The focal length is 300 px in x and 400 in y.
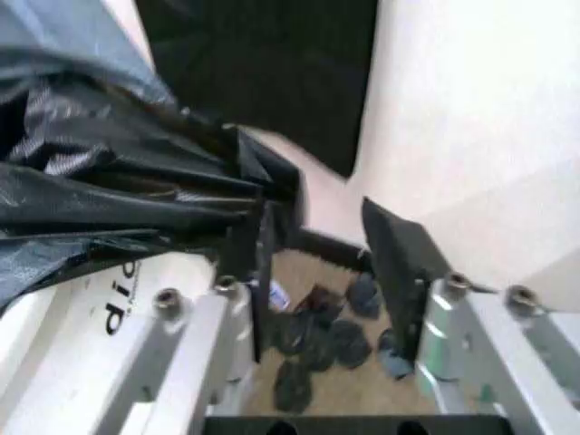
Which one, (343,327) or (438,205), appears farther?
(343,327)

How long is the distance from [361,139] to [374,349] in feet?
0.918

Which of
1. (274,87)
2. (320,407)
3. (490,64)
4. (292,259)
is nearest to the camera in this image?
(490,64)

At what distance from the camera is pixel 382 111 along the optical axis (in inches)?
14.35

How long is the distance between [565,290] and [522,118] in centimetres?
21.5

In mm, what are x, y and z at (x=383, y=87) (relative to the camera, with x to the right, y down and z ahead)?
(114, -117, 348)

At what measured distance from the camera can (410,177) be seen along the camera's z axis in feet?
1.300

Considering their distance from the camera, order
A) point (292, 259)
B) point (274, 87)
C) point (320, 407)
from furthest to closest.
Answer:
point (292, 259)
point (320, 407)
point (274, 87)

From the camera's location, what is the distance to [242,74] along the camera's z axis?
1.244ft

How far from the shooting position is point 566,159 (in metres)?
0.312

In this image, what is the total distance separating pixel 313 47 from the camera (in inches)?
12.72

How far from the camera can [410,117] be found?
35.4cm

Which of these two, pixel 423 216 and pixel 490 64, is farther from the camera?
pixel 423 216

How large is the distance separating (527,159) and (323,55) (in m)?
0.245

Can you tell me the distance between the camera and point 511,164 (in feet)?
1.106

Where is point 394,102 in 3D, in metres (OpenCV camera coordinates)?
(0.129, -0.105, 0.353)

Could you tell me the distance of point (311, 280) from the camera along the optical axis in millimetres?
583

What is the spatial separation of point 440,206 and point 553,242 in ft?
0.436

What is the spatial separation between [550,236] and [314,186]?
1.015 feet

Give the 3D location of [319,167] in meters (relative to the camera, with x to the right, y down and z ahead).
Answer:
(0.048, -0.060, 0.448)

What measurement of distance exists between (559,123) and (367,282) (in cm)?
33.7

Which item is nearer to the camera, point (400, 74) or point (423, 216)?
point (400, 74)

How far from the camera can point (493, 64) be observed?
0.294m
